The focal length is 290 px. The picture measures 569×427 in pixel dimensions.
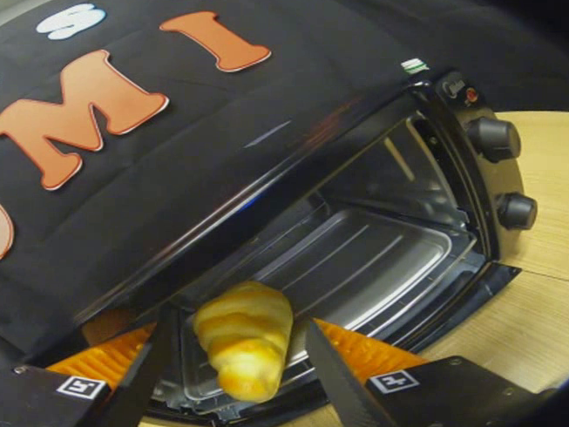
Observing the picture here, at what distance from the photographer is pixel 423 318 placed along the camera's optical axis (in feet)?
0.590

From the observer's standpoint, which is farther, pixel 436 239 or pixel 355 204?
pixel 355 204

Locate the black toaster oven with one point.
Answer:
[457,166]

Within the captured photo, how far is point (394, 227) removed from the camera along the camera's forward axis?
9.56 inches

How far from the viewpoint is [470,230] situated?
18.4cm

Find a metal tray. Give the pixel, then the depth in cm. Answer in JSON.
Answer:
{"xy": [366, 261], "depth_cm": 22.8}

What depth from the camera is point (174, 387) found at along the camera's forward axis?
0.174 m

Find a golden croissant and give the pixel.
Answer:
(245, 336)

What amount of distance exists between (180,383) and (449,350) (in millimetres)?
211

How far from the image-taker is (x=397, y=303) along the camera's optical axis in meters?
0.187

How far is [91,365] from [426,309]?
0.690 ft

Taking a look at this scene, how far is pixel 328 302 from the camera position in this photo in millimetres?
212

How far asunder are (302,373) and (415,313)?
0.309ft

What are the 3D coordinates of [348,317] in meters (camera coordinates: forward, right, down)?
(0.189, 0.048, 0.084)

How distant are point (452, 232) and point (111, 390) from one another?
0.238 metres

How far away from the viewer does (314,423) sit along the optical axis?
0.162 m

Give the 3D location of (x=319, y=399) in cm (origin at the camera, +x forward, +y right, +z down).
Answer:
(17.3, 3.5, 16.1)

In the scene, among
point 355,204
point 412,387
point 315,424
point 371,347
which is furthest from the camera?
point 355,204

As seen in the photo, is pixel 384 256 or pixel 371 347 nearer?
pixel 371 347

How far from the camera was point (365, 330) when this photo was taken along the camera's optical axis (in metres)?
0.178
